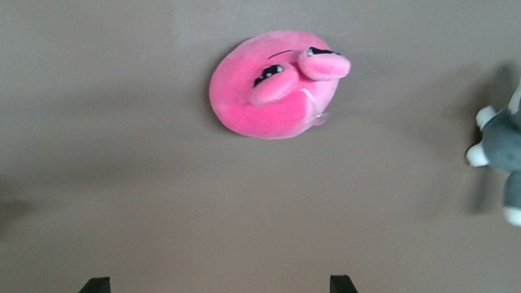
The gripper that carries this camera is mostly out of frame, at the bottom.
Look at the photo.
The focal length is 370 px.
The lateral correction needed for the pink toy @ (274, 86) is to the right.
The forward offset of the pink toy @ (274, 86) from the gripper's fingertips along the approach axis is 11.1 inches.
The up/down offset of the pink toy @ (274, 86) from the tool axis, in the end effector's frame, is 3.8 inches up.
